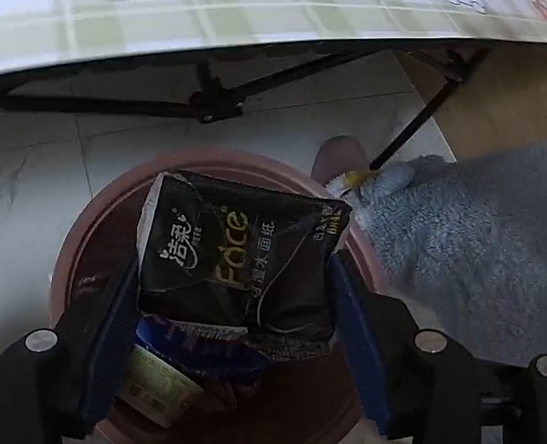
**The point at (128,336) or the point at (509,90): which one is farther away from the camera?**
the point at (509,90)

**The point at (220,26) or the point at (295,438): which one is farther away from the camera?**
the point at (295,438)

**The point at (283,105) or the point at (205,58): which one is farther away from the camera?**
the point at (283,105)

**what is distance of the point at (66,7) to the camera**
16.6 cm

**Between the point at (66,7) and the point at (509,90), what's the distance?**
87.2 cm

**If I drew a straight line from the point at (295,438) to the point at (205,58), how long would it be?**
28.0 cm

